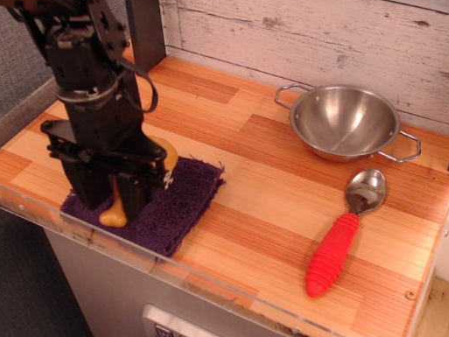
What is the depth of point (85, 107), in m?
0.342
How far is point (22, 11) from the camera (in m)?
0.304
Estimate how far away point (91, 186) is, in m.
0.406
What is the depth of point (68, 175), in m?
0.393
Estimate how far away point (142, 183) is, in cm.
37.8
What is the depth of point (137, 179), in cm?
37.2
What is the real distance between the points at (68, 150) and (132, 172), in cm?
5.7
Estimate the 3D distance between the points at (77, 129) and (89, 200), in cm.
7.0
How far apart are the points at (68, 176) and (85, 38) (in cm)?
11.9
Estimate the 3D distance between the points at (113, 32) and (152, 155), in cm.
8.2
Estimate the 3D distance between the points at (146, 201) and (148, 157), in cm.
6.3
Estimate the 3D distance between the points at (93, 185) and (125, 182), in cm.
5.1
